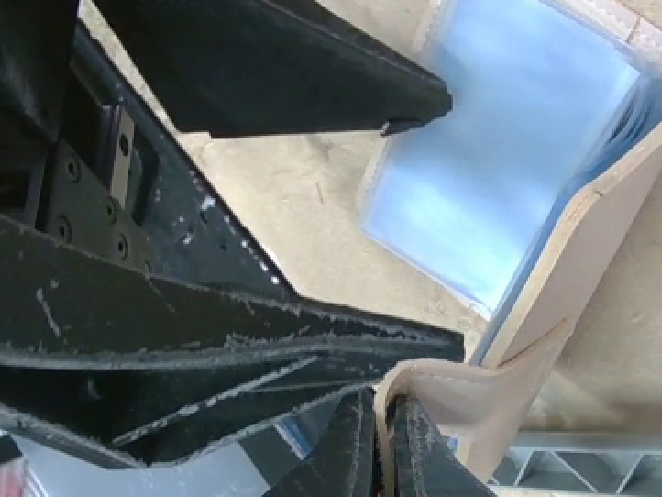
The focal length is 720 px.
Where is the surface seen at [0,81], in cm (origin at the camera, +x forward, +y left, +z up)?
(14.0, 6.0, 3.0)

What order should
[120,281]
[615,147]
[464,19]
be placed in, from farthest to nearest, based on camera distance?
[464,19] > [615,147] > [120,281]

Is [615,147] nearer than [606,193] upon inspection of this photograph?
No

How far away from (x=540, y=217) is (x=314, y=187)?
0.347 ft

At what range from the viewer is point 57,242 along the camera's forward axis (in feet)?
0.374

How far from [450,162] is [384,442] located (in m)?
0.120

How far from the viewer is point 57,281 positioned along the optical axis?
111 millimetres

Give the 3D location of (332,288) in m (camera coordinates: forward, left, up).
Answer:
(0.298, -0.001, -0.017)

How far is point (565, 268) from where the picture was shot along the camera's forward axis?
141 mm

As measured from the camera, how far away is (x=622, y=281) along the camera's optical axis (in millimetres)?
197

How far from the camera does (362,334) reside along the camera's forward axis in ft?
0.477

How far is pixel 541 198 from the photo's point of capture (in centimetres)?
20.5

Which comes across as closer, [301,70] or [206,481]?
[301,70]

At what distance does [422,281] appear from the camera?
0.257 metres

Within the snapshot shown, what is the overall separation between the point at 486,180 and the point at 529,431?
3.18 inches

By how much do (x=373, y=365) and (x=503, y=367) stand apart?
0.028 metres

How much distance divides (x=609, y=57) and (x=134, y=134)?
0.253 m

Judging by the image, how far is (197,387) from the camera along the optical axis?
0.150 meters

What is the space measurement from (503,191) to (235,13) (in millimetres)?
91

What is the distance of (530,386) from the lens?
6.30 inches

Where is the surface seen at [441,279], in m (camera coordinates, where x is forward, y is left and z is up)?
(0.241, -0.037, -0.011)

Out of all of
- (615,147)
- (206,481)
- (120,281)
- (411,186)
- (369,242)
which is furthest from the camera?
(206,481)

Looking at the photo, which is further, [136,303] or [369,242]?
[369,242]
